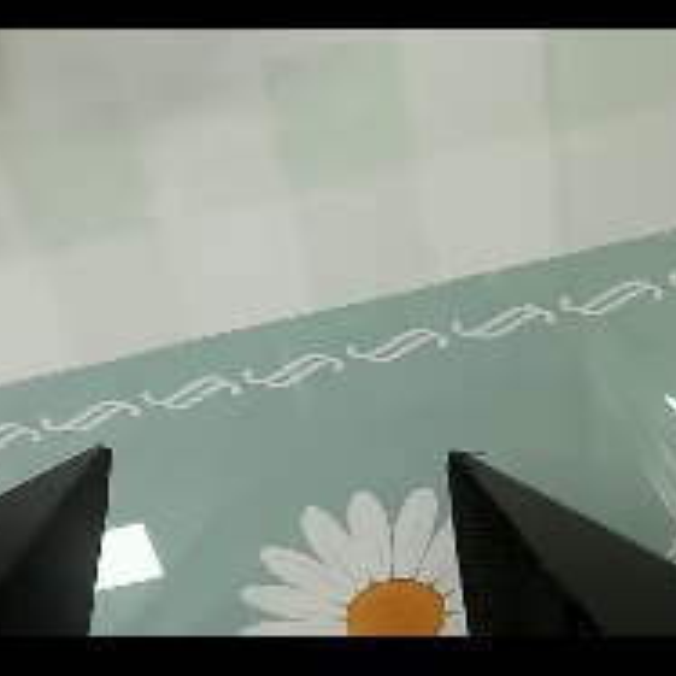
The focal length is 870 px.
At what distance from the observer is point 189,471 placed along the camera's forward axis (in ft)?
0.979

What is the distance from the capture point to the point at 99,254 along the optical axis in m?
0.264

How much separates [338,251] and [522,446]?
0.097 metres

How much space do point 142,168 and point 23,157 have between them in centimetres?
3.5

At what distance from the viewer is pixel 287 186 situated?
26.0 cm

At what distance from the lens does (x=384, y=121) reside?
255 mm

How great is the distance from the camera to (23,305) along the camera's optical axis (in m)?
0.269

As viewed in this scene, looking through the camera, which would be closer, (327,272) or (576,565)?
(576,565)

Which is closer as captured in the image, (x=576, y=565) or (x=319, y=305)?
(x=576, y=565)

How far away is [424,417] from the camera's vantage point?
29.7 cm

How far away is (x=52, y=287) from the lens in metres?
0.268

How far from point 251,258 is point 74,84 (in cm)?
7.2

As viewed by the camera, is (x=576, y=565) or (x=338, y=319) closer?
(x=576, y=565)

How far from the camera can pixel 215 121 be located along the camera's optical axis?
0.251 metres

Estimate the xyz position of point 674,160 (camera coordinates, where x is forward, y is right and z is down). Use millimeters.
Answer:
(266, 100, -53)

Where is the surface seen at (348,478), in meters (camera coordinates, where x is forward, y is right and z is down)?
(0.304, 0.004, 0.049)

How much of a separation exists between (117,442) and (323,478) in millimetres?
72

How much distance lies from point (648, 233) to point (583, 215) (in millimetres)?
22

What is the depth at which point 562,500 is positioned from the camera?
0.316m

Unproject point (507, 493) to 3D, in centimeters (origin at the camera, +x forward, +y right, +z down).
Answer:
(10.4, 2.0, 1.8)

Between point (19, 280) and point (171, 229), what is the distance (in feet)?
0.166
